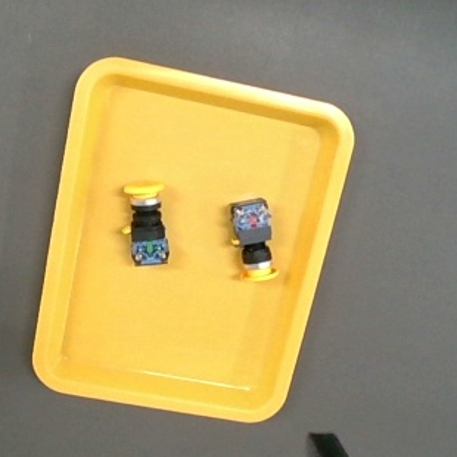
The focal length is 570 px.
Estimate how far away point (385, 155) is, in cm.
56.9
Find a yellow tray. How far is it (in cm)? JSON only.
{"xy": [77, 252], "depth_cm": 57.6}
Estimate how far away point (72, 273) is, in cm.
57.8
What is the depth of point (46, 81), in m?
0.54
